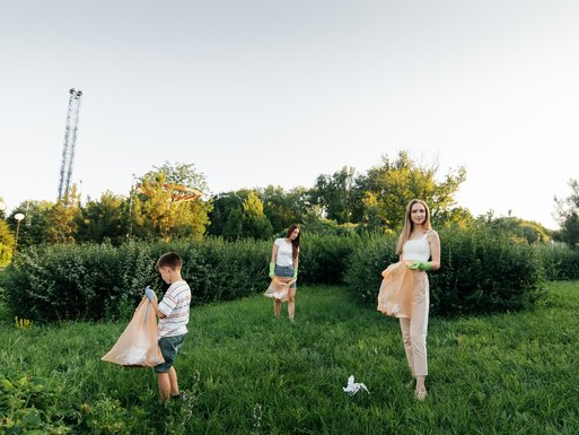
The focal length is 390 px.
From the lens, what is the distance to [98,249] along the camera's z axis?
33.0 feet

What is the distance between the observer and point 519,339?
5550 mm

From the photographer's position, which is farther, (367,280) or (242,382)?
(367,280)

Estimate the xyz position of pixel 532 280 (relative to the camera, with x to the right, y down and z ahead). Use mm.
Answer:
(5056, 1319, 7943)

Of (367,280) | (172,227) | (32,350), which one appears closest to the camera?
(32,350)

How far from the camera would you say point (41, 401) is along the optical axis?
9.00 ft

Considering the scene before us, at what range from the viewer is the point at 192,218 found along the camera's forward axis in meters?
31.0

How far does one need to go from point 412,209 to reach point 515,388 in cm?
212

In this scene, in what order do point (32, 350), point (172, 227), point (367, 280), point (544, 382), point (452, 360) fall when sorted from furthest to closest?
point (172, 227) > point (367, 280) > point (32, 350) > point (452, 360) > point (544, 382)

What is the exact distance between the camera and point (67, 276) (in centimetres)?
906

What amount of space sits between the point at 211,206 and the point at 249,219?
20.2 feet

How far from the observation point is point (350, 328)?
6.92 m

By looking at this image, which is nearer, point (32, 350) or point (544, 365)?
point (544, 365)

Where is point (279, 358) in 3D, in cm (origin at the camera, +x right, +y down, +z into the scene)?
(-12, 178, 498)

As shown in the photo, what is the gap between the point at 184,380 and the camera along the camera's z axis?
439 centimetres

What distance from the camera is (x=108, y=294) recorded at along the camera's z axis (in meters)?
9.55

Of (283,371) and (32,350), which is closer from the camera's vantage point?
(283,371)

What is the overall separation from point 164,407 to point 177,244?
26.9 feet

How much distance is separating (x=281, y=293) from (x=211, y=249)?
467 cm

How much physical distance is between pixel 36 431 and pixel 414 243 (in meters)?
3.71

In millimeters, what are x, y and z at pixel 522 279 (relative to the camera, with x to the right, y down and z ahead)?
(4859, 1300, 7978)

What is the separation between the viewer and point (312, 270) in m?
14.9

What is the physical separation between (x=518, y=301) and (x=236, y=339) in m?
5.71
